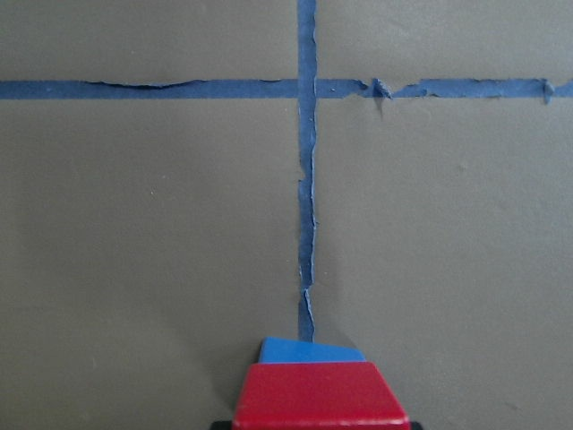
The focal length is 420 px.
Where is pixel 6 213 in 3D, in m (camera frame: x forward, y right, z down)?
(0.216, -0.146, -0.002)

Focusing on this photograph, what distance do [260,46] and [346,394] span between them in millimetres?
172

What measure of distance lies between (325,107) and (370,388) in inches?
5.45

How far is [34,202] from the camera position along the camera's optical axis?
0.709 feet

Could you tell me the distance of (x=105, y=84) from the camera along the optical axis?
0.712 ft

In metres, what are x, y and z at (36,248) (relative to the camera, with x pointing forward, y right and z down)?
(0.216, -0.130, 0.016)

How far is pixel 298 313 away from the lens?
0.216 meters

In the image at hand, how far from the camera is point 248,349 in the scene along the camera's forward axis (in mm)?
216

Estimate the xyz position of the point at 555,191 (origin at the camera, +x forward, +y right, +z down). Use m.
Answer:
(0.217, 0.140, -0.014)

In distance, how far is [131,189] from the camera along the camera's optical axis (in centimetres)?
21.7

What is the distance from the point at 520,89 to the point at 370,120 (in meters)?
0.081

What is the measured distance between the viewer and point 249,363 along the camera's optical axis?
216 millimetres

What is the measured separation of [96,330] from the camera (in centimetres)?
21.6

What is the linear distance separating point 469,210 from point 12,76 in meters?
0.248

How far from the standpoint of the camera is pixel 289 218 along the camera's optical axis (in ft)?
0.710

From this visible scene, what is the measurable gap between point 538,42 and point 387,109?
88 millimetres

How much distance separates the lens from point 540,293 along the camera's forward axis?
216 millimetres

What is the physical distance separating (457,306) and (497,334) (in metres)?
0.025
